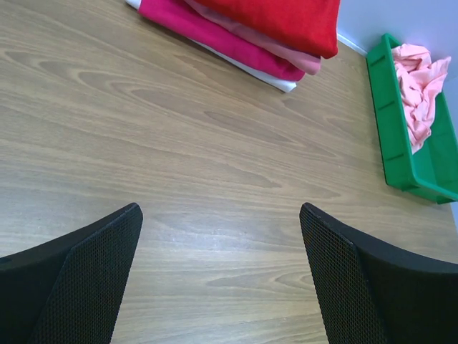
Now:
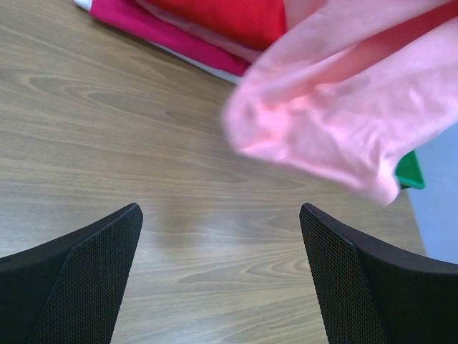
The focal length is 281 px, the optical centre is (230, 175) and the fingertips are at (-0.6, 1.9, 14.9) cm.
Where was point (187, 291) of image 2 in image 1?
[215, 294]
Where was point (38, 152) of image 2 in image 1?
[81, 144]
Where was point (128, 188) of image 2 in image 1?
[163, 185]
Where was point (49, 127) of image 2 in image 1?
[93, 121]
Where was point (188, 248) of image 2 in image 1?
[218, 251]
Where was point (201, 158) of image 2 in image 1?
[236, 159]
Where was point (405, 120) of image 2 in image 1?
out of view
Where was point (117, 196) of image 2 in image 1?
[152, 192]
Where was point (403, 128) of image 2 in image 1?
out of view
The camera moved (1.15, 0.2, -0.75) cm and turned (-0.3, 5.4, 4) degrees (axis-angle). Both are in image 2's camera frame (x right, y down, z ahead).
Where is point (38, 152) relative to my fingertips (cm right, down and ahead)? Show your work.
In image 1: (81, 144)
Lens distortion: small
Corrected for the turn = (81, 144) rotated by (0.3, -5.4, -4) degrees = (43, 153)
Shift in x = 43 − 38 = 5 px, too small to triangulate
Depth ≈ 27.5 cm
Right of the camera ≈ -19.1 cm
Down from the camera ≈ -2.3 cm
Offset = (right, down, depth) − fingertips = (-19.1, -2.3, 27.5) − (-0.6, 1.9, 14.9) = (-18.5, -4.2, 12.6) cm
Would closing now pinch that exact spot? no
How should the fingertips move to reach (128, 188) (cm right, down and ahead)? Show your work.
In image 1: (163, 185)
Lens distortion: small
Corrected for the turn = (163, 185) rotated by (0.3, -5.4, -4) degrees = (135, 189)
Shift in x = 135 − 128 = 7 px, too small to triangulate
Depth ≈ 31.6 cm
Right of the camera = (x − centre x) × depth ÷ focal length = (128 − 230) × 31.6 ÷ 281 = -11.5 cm
Down from the camera = (y − centre y) × depth ÷ focal length = (188 − 175) × 31.6 ÷ 281 = 1.5 cm
Offset = (right, down, depth) − fingertips = (-11.5, 1.5, 31.6) − (-0.6, 1.9, 14.9) = (-10.9, -0.4, 16.7) cm
Would closing now pinch that exact spot? no
